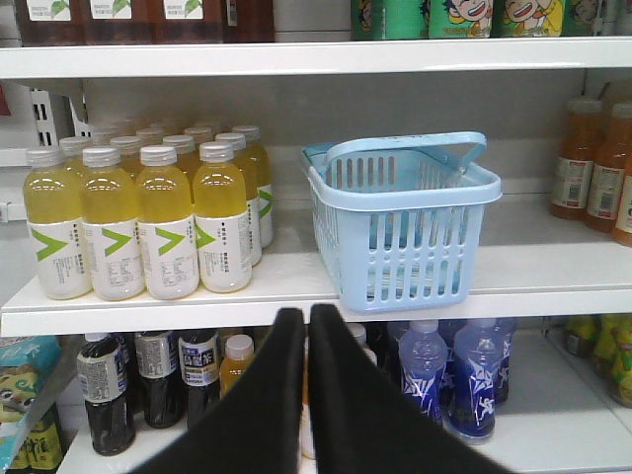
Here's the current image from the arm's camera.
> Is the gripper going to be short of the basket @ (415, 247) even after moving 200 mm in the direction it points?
Yes
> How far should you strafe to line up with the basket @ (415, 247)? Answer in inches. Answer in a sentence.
Lining my fingers up with the basket @ (415, 247) takes a sideways move of 5.1 in to the right.
